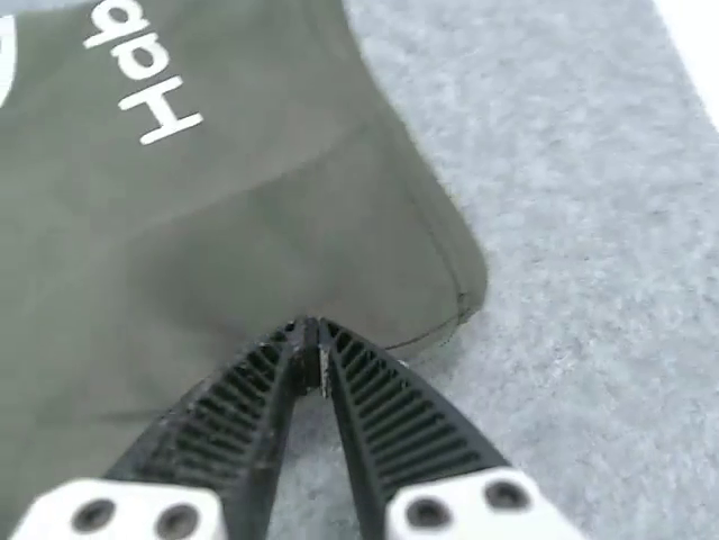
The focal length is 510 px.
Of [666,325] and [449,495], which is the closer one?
[449,495]

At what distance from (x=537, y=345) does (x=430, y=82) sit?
132mm

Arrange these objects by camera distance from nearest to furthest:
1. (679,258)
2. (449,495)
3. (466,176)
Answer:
(449,495)
(466,176)
(679,258)

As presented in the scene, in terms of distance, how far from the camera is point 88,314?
13.2 centimetres

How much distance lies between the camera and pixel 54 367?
0.124 metres

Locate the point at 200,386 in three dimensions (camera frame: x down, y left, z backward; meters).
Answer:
(0.025, 0.031, -0.104)

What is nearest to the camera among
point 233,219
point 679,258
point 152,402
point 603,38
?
point 152,402

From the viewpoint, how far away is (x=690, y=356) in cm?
24.7

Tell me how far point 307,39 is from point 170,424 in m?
0.152

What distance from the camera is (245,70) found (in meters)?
0.181

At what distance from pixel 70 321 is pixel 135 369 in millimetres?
21

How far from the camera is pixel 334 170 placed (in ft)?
0.581

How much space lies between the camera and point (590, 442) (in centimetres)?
21.0

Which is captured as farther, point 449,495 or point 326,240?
point 326,240

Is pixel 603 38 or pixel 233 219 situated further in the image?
pixel 603 38

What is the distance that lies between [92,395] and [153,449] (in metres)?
0.047

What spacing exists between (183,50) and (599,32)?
0.845ft

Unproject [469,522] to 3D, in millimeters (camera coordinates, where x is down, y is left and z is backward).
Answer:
(37, -16, -72)

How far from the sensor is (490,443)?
89 millimetres

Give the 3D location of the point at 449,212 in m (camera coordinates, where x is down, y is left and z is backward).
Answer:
(-0.019, -0.036, -0.188)

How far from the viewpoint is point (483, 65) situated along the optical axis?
0.264 metres

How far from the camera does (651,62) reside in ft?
1.054

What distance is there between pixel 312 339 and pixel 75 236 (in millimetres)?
73
